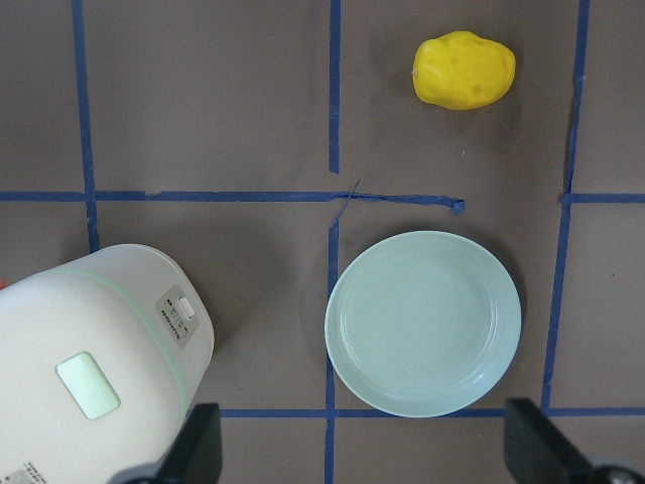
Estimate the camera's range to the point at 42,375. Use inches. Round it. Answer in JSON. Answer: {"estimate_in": 12}
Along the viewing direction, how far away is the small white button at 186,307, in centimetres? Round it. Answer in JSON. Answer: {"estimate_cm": 41}
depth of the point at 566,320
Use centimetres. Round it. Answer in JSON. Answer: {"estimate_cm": 50}
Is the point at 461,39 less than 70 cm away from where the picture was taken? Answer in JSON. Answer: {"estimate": true}
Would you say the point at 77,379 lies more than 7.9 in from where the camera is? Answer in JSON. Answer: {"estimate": true}
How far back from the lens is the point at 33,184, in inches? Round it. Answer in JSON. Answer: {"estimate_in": 18}
